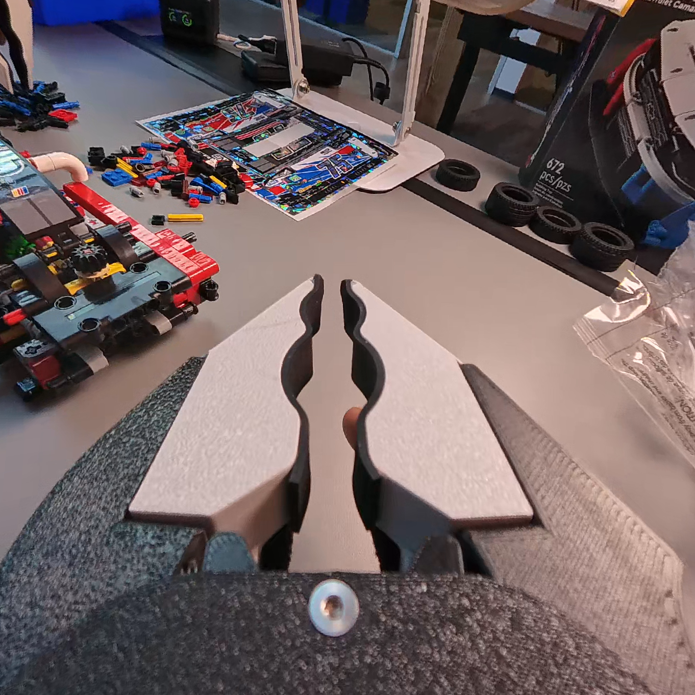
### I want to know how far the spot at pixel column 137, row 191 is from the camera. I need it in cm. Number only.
28.9

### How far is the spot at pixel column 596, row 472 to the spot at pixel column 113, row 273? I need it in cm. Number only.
24.7

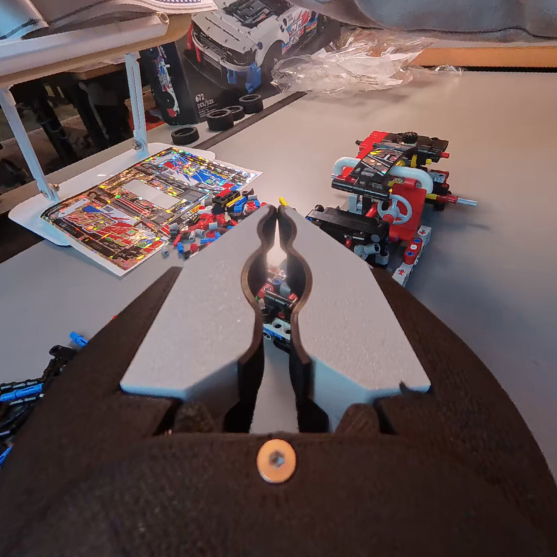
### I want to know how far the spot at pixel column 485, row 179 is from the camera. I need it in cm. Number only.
31.7

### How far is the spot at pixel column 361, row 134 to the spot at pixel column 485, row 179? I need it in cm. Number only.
17.9

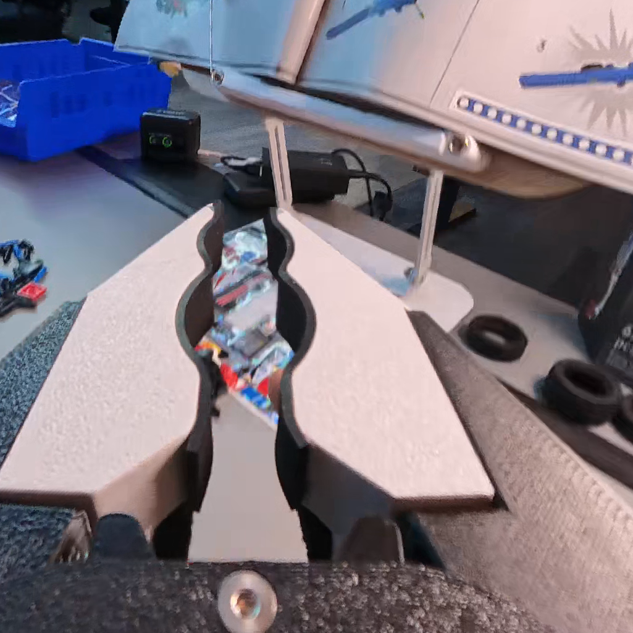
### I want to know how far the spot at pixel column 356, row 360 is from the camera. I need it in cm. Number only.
8.6

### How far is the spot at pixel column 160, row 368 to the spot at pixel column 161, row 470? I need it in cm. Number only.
1.8

